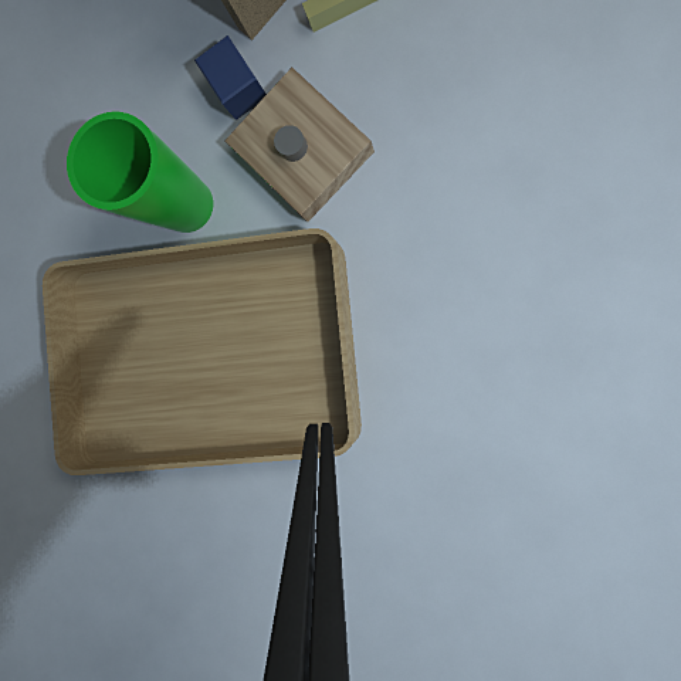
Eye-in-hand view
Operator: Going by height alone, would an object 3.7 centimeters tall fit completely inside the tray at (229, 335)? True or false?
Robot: false
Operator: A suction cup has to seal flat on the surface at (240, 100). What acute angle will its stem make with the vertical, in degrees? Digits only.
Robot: 89
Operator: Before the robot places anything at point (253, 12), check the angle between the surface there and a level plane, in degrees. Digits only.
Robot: 90
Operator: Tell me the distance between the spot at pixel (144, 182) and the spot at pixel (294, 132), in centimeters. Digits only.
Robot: 10.3
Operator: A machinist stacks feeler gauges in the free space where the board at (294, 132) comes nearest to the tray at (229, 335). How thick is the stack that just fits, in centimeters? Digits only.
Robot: 1.2
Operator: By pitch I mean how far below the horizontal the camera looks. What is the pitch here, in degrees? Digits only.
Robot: 79
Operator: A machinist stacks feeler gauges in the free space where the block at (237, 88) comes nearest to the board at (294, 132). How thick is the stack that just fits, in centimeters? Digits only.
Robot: 0.8
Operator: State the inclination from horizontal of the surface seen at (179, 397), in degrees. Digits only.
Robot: 0
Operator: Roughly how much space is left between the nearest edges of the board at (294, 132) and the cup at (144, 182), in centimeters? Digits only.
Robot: 2.8
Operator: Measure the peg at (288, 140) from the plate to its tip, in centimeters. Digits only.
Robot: 1.0
